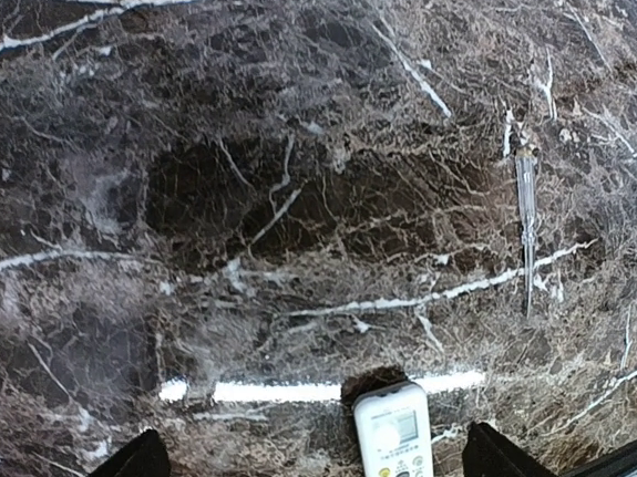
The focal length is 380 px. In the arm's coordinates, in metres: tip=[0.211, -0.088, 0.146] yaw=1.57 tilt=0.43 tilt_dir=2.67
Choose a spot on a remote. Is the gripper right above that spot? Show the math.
Remote: at (392, 423)
Where the gripper would land: (269, 332)
Gap right in the picture ≈ 0.074 m
Gap up in the picture ≈ -0.062 m
Picture right, in the arm's axes = (cos(yaw), sin(yaw)) = (cos(1.57), sin(1.57)) = (0.001, 1.000)
Picture up, in the arm's axes = (-sin(yaw), cos(yaw)) = (-1.000, 0.001)
Move = gap right × picture right + gap up × picture up = 0.074 × (0.001, 1.000) + (-0.062) × (-1.000, 0.001) = (0.062, 0.074) m
Target = tip + move = (0.211, -0.088) + (0.062, 0.074) = (0.273, -0.014) m
Distance to move = √(0.062² + 0.074²) = 0.097 m
Lined up (within 0.02 m)? 0.097 ≥ 0.02, so no
